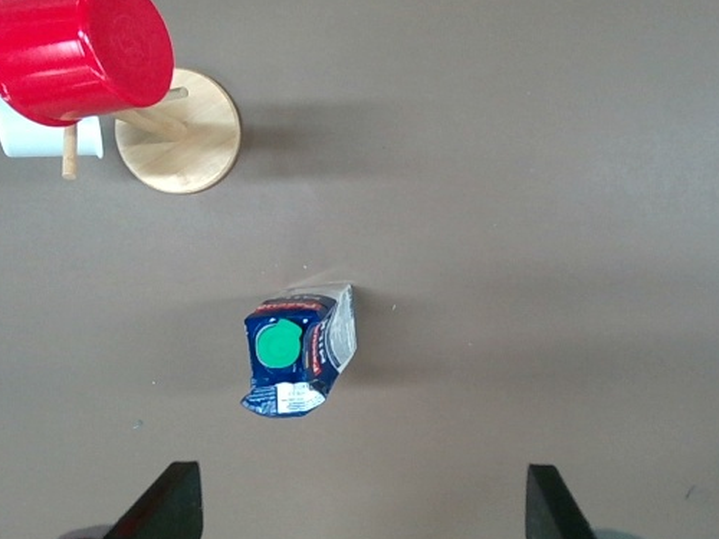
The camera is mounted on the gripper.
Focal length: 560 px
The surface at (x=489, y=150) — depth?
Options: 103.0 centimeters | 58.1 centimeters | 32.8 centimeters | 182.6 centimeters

58.1 centimeters

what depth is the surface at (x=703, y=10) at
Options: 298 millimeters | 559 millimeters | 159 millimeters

559 millimeters

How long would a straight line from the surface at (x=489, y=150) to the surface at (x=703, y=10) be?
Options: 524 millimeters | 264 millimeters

264 millimeters

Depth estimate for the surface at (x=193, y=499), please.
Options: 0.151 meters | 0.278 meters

0.151 meters

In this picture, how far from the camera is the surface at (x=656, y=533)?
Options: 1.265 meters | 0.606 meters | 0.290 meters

0.606 meters

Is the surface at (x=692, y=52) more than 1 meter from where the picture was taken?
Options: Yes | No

No

